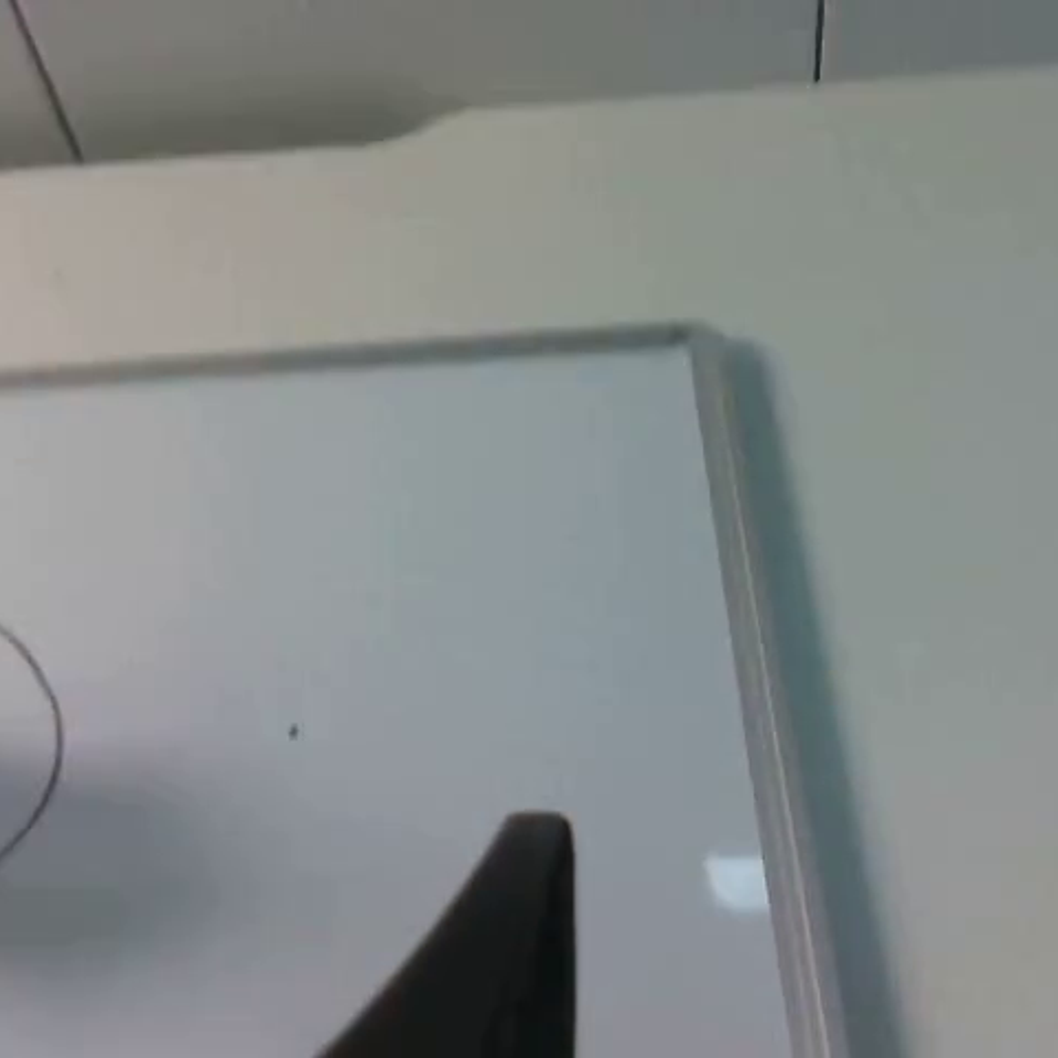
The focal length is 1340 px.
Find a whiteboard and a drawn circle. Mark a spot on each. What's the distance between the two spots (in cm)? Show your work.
Whiteboard: at (355, 611), depth ≈ 47.2 cm
Drawn circle: at (3, 726), depth ≈ 44.5 cm
Offset in the image plane ≈ 11.5 cm
Depth offset = 47.2 - 44.5 = 2.7 cm
Straight-line distance = √(offset in the image plane² + depth offset²) = √(11.5² + 2.7²) = 11.8 cm
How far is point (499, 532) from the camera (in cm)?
49.4
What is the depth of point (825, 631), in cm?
46.6
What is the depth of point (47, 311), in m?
0.606
